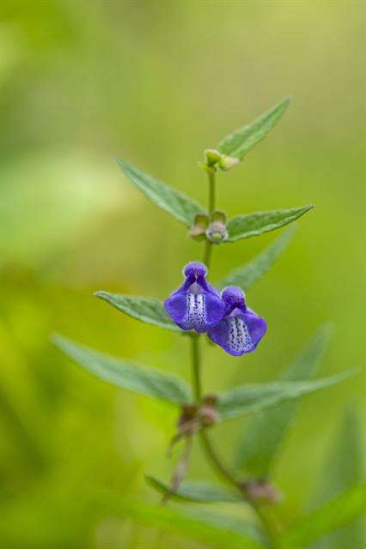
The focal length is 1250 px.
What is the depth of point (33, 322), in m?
0.328
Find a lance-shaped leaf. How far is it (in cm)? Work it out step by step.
Position in the image: (280, 417)
Endpoints: (246, 472), (328, 326)
Span in pixels = √((328 − 246)² + (472 − 326)²) = 167 px
True span ≈ 3.8 cm
Distance = focal length × true span / span in pixels = 1250 × 3.8 / 167 = 28.4 cm
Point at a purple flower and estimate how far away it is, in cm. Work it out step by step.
Position in the image: (237, 324)
Endpoints: (233, 286), (240, 354)
Span in pixels = √((240 − 233)² + (354 − 286)²) = 68 px
True span ≈ 1.3 cm
Distance = focal length × true span / span in pixels = 1250 × 1.3 / 68 = 23.9 cm
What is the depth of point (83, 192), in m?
0.352
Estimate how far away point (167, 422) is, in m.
0.334
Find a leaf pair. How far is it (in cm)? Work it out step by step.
Position in the image: (182, 389)
Endpoints: (53, 340), (342, 379)
Span in pixels = √((342 − 53)² + (379 − 340)²) = 292 px
True span ≈ 6.2 cm
Distance = focal length × true span / span in pixels = 1250 × 6.2 / 292 = 26.5 cm
